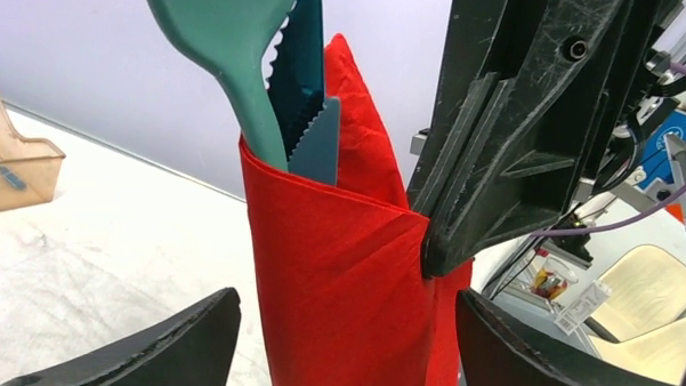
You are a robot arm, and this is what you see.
- State the distance between the gripper fingertips and the teal spoon at (222, 14). No need to be exact. Write numbers in words.
- Ninety-six millimetres.
